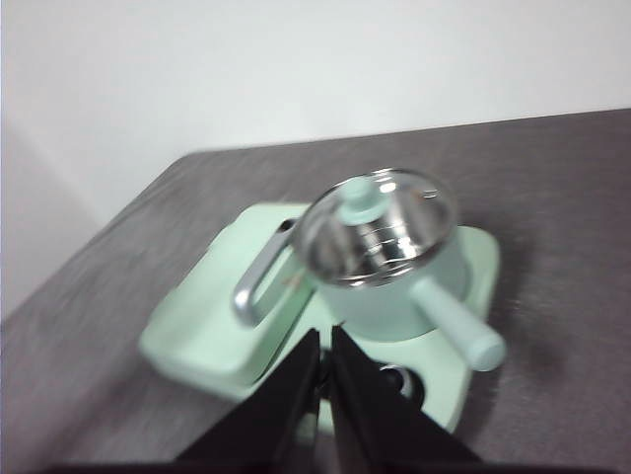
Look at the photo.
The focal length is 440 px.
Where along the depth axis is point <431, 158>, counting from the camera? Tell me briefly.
72.0 cm, roughly.
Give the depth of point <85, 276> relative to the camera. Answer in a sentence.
I'd say 83.2 cm.
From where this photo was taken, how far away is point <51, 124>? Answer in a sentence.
Its depth is about 132.4 cm.
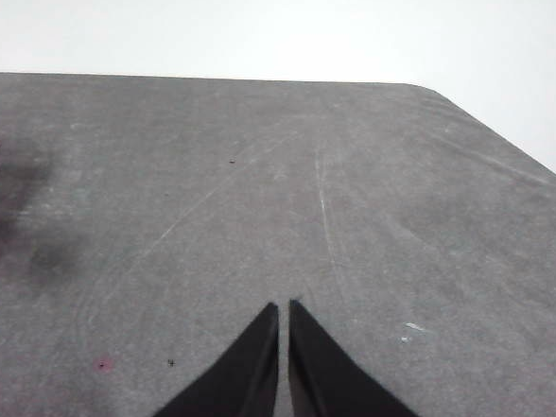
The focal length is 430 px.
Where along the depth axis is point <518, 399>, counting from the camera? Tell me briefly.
24.1 cm, roughly.
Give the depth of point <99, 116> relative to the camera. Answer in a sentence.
I'd say 52.1 cm.
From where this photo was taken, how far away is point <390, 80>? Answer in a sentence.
Its depth is about 73.5 cm.
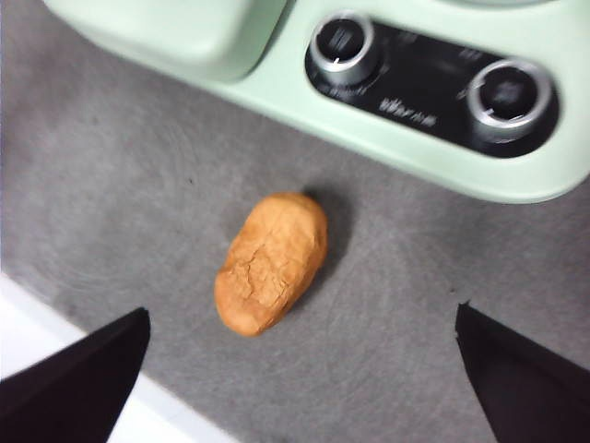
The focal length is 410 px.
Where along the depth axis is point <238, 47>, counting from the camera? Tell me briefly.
23.2 cm, roughly.
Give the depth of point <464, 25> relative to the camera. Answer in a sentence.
I'd say 21.6 cm.
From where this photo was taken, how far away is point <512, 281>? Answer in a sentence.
Its depth is about 24.4 cm.
